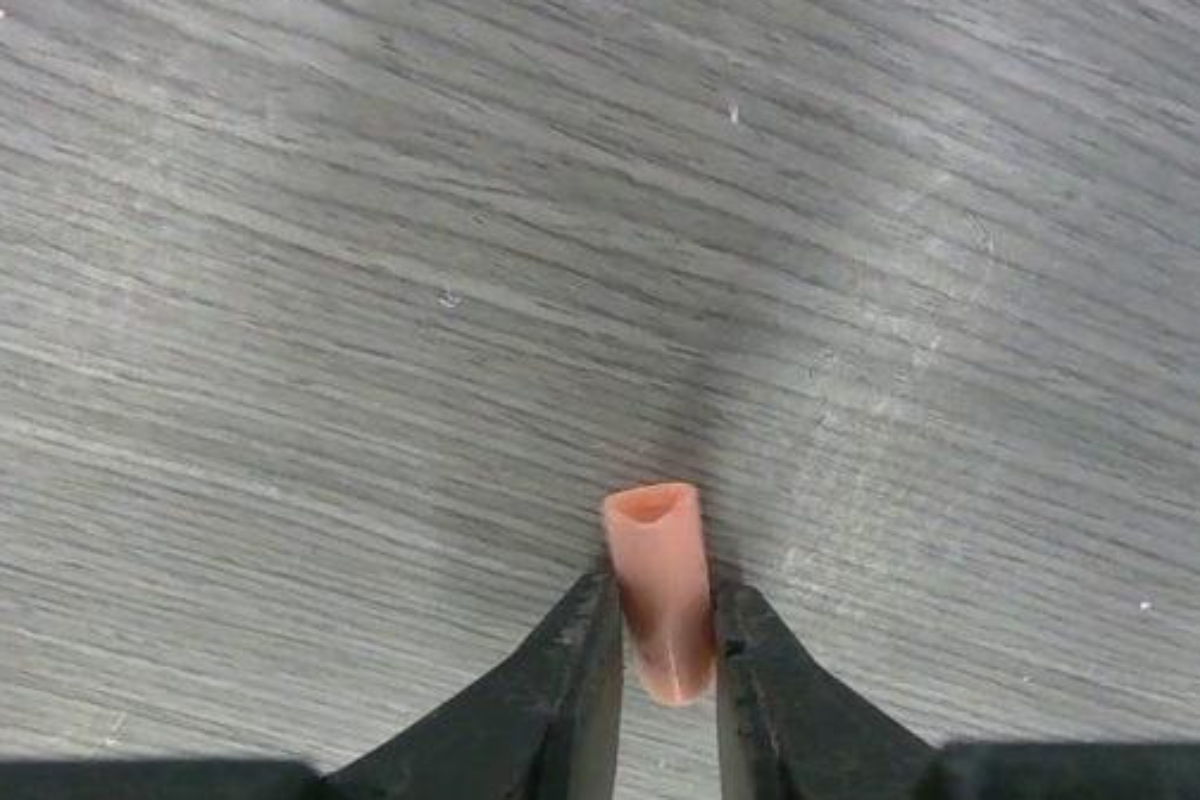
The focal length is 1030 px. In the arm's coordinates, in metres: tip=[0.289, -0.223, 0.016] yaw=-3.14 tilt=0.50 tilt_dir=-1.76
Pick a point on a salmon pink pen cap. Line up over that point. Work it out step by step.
Salmon pink pen cap: at (648, 513)
Where the gripper would land: (663, 608)
Error right in the image ≈ -0.002 m
Error up in the image ≈ 0.017 m
Image right, in the arm's axes = (cos(yaw), sin(yaw)) = (cos(-3.14), sin(-3.14)) = (-1.000, -0.002)
Image up, in the arm's axes = (-sin(yaw), cos(yaw)) = (0.002, -1.000)
Move = error right × image right + error up × image up = -0.002 × (-1.000, -0.002) + 0.017 × (0.002, -1.000) = (0.002, -0.017) m
New position = tip + move = (0.289, -0.223) + (0.002, -0.017) = (0.291, -0.240) m
Length of the move = √(0.002² + (-0.017)²) = 0.017 m
Lined up to begin with (within 0.02 m)? 0.017 < 0.02, so yes
